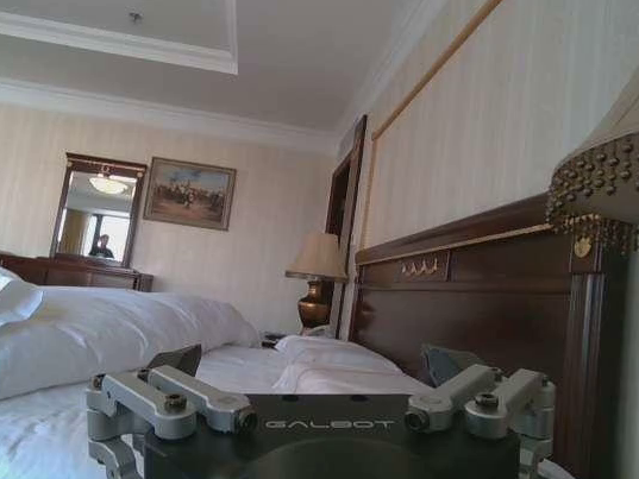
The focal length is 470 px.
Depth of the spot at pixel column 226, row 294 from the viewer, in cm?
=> 417.9
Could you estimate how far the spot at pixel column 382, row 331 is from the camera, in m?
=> 2.118
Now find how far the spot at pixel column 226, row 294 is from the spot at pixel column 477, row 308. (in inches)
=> 124.4
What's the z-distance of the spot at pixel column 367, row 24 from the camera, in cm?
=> 269.6
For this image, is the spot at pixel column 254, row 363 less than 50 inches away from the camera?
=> no
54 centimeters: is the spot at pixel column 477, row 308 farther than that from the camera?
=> yes
